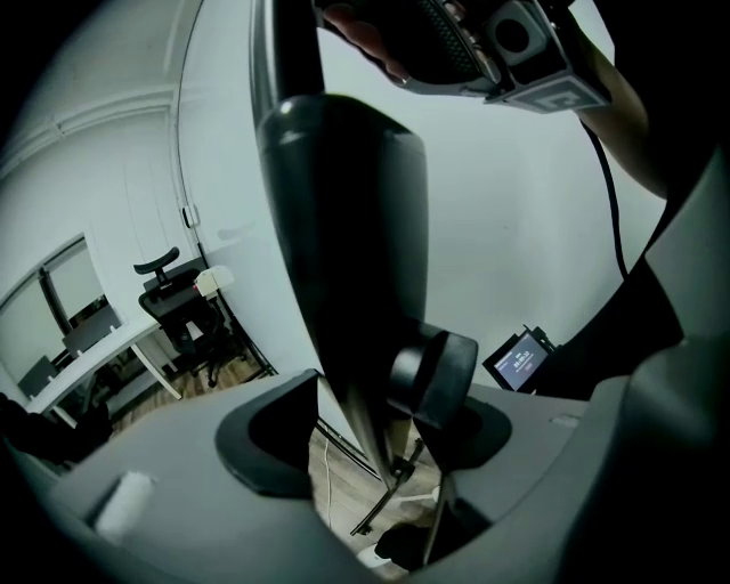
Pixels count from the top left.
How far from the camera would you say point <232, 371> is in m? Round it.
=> 1.4 m
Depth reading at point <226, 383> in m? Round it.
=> 1.2 m
